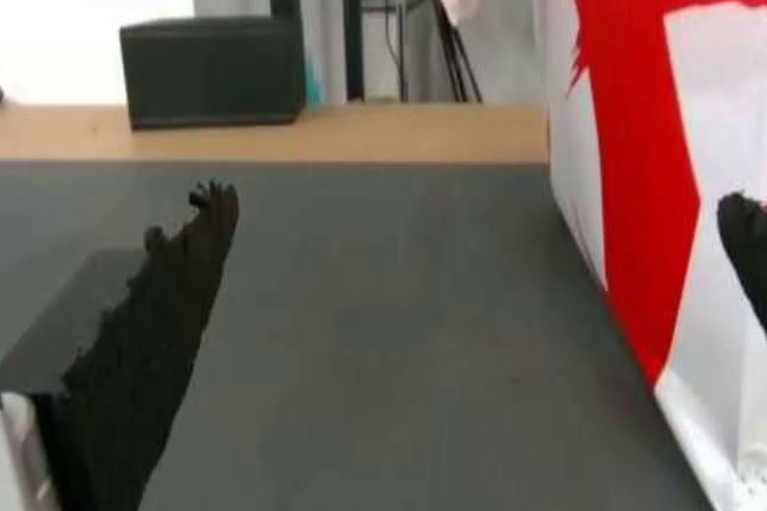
Query: Guess the length of the small black box. No need to be exact.
Result: 22cm
Query: How far off is the small black box from whoever took this picture? No need to be exact.
Result: 71cm
